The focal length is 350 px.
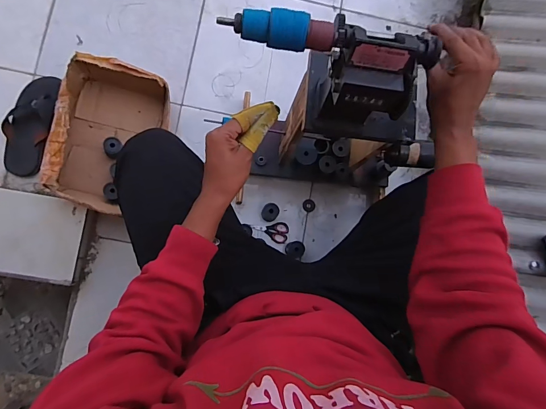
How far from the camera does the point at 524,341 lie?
37.2 centimetres

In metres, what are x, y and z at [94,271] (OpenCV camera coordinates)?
(-0.473, 0.177, 0.884)

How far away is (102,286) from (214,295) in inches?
20.37

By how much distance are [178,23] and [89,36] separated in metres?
0.250

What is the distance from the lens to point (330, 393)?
312 millimetres

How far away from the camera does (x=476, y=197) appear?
19.89 inches

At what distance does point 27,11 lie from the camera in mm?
957

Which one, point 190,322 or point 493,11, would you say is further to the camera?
point 493,11

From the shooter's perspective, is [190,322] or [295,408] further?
[190,322]

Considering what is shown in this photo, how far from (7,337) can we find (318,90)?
1.089 meters

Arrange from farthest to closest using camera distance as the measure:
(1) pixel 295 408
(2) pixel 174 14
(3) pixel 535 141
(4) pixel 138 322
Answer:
(2) pixel 174 14 > (3) pixel 535 141 > (4) pixel 138 322 > (1) pixel 295 408

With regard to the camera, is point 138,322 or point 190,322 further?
point 190,322

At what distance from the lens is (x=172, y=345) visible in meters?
0.448

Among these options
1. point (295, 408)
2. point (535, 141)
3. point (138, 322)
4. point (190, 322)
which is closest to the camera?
point (295, 408)

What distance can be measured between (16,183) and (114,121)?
298mm

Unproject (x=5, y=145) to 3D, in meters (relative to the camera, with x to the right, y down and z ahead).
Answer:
(-0.691, -0.151, 0.872)

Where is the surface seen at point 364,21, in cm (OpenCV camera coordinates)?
(27.4, -55.5, 109.5)

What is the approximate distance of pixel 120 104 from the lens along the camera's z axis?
93.5 cm

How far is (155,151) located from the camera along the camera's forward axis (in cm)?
64.4

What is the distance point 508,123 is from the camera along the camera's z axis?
0.906 metres

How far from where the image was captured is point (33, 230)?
78.9 cm

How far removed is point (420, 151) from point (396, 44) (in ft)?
1.069

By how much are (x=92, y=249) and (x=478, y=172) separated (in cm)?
86.4
